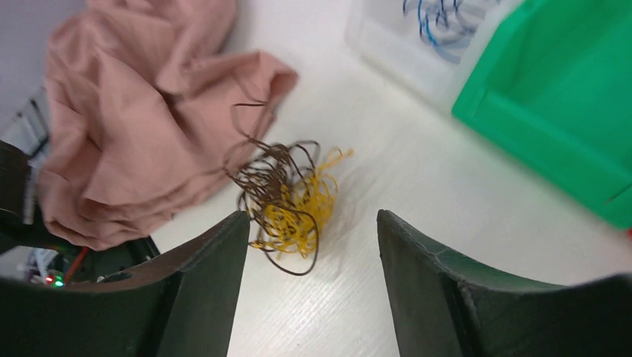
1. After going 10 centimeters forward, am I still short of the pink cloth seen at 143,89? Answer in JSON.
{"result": true}
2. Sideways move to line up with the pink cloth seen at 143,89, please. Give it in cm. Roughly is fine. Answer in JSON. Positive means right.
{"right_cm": -18}
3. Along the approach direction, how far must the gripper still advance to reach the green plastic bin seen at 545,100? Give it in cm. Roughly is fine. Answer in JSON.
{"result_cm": 11}
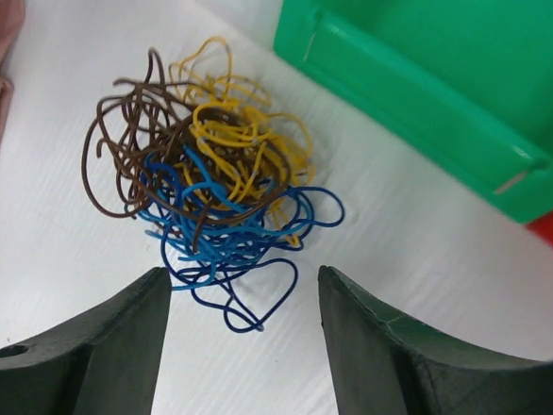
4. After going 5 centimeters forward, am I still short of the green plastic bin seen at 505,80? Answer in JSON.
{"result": true}
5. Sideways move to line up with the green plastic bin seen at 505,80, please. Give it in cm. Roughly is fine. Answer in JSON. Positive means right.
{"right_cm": 11}
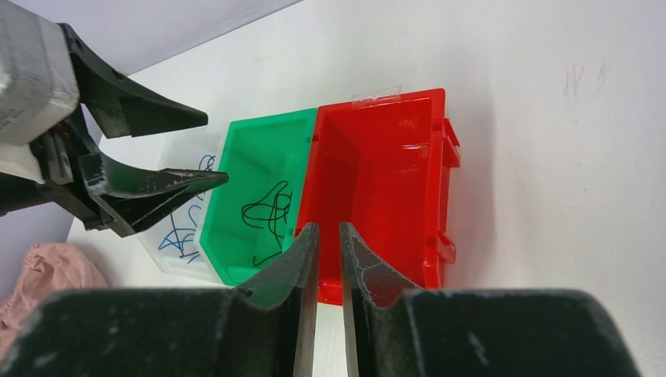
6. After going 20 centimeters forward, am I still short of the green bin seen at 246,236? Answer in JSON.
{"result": false}
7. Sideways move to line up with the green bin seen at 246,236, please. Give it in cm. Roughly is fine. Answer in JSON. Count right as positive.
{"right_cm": -10}
